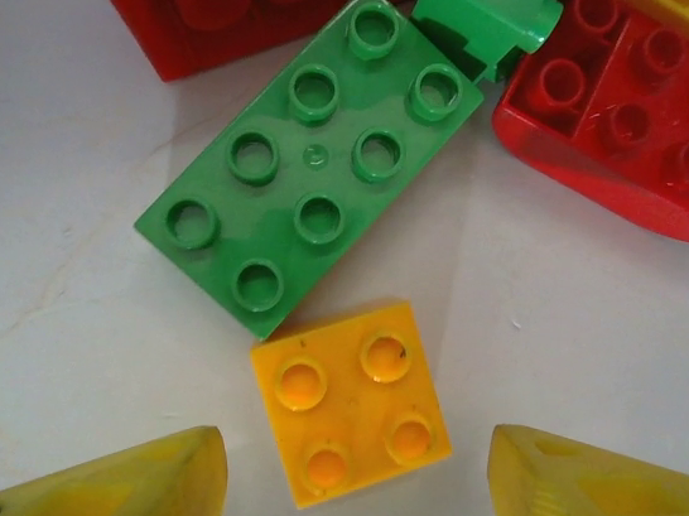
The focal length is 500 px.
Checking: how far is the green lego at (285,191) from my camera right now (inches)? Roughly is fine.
Roughly 4 inches.
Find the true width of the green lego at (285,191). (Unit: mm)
30 millimetres or so.
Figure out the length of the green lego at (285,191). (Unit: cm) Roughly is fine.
I make the green lego at (285,191) about 6 centimetres.
